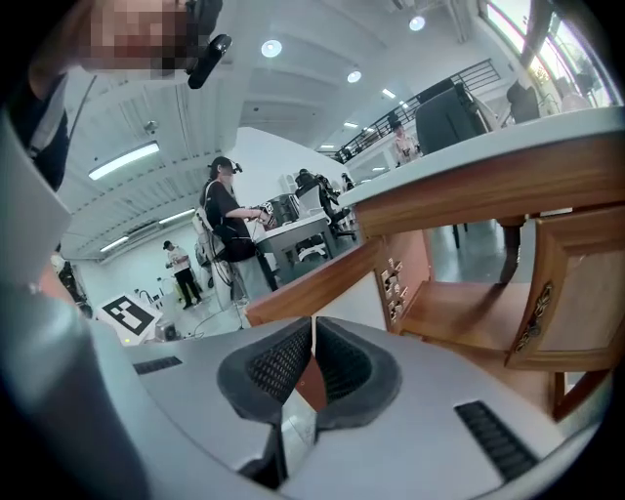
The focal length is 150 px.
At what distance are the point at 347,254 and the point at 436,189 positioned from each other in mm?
162

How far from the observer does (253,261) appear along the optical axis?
1.089m

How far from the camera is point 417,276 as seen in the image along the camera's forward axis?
0.417 meters

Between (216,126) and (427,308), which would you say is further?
(216,126)

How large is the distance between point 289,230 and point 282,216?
1543 mm

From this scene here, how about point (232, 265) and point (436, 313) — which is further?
point (232, 265)

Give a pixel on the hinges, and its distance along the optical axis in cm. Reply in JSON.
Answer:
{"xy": [393, 282], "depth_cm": 29.3}

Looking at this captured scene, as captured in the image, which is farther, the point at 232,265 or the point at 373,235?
the point at 232,265

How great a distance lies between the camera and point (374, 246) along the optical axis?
0.265 metres

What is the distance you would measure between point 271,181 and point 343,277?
3.691 meters

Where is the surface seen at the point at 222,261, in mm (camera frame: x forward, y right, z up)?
(1001, -687, -131)

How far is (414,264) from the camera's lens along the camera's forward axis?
0.404 meters

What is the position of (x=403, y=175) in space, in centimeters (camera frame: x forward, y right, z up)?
(17.6, 12.8, 9.7)

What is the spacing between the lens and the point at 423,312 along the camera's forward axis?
32.2 cm

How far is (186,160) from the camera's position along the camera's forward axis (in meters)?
2.180

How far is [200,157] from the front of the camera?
2.357 metres

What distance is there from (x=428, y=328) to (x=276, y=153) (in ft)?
14.689

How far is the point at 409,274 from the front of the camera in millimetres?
378
